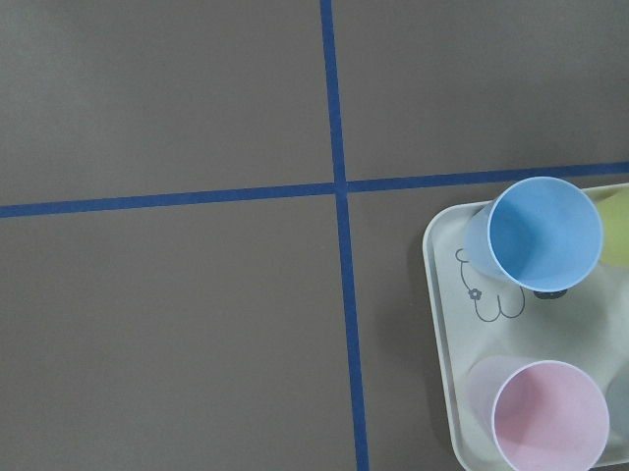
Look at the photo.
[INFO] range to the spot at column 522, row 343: 37.3 cm
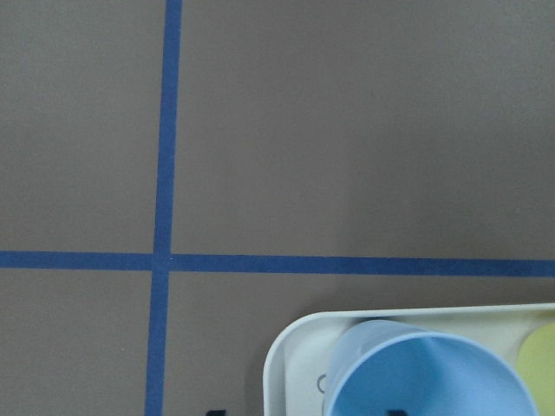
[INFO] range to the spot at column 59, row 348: 22.7 cm
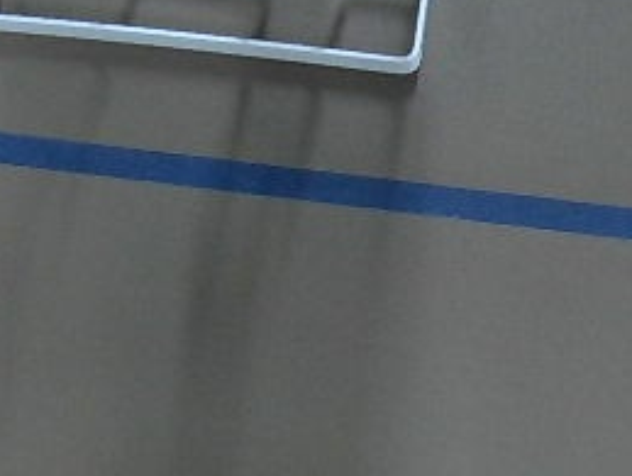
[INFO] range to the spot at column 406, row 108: 35.6 cm
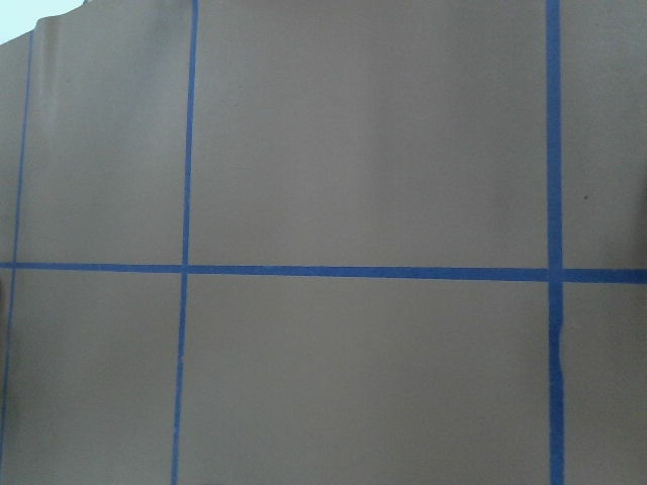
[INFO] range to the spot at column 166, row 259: 56.7 cm
